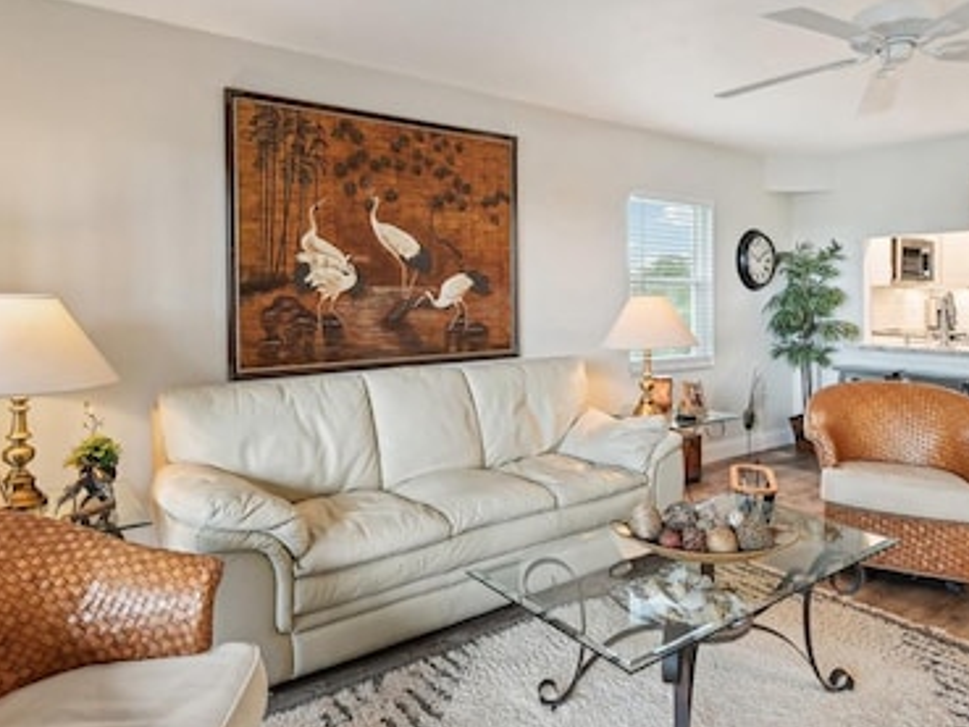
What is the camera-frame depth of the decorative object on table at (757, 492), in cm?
240.5
